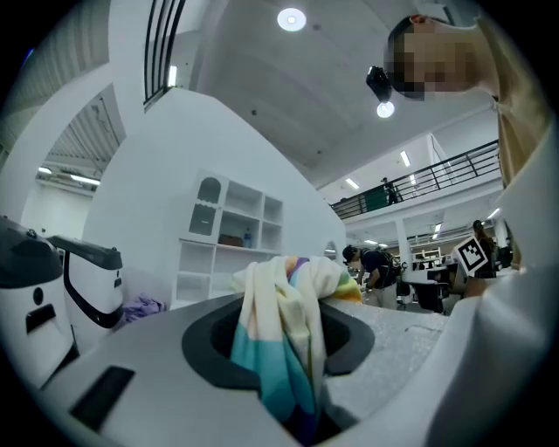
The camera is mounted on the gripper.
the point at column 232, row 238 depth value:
124 cm
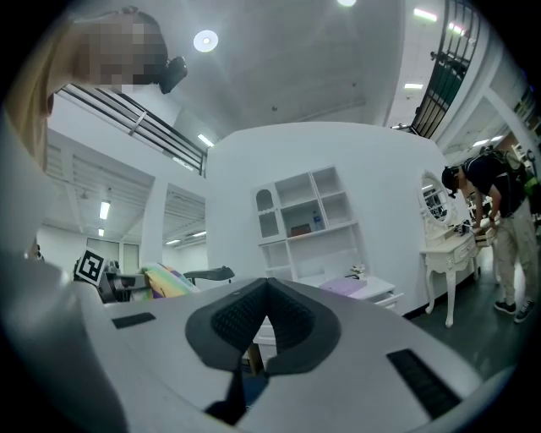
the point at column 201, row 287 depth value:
115 cm
